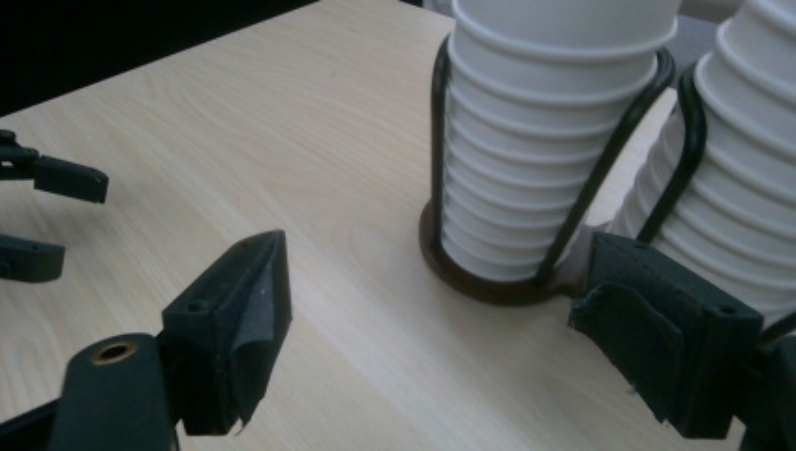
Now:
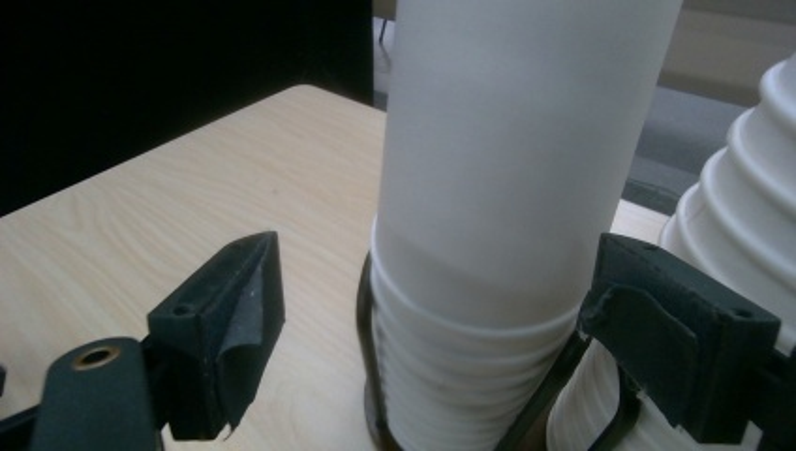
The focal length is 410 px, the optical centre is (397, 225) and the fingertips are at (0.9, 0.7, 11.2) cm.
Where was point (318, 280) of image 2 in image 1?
[376, 144]
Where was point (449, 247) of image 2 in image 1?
out of view
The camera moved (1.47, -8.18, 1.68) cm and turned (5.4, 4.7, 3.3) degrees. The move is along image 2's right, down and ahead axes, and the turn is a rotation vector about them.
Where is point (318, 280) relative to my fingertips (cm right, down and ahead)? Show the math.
In image 1: (376, 144)
Lens distortion: small
Corrected for the turn = (376, 144) rotated by (-5.4, -4.7, -3.3) degrees = (339, 185)
Parallax in y = 185 − 280 = -95 px
Pixels from centre = 185 − 225 = -40 px
Depth = (focal length × move down − pixels from centre × move ahead) / parallax = (410 × (-8.18) − (-40) × 1.68) / (-95) = (-3353.8 − (-67.2)) / (-95) = -3286.6 / (-95) = 34.6 cm
Right of the camera = (x − centre x) × depth / focal length = (318 − 397) × 34.6 / 410 = -6.7 cm
Down from the camera = (y − centre y) × depth / focal length = (280 − 225) × 34.6 / 410 = 4.6 cm
Offset = (right, down, depth) − fingertips = (-6.7, 4.6, 34.6) − (0.9, 0.7, 11.2) = (-7.6, 3.9, 23.4) cm
Is that point where the fingertips would close? no
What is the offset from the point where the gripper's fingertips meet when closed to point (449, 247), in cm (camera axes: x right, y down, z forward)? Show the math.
In image 1: out of view, so can't triangulate
Depth by eye ≈ 12.8 cm
Right of the camera = (x − centre x) × depth / focal length = (449 − 397) × 12.8 / 410 = 1.6 cm
Down from the camera = (y − centre y) × depth / focal length = (247 − 225) × 12.8 / 410 = 0.7 cm
Offset = (right, down, depth) − fingertips = (1.6, 0.7, 12.8) − (0.9, 0.7, 11.2) = (0.7, 0.0, 1.6) cm
Is that point where the fingertips would close? maybe
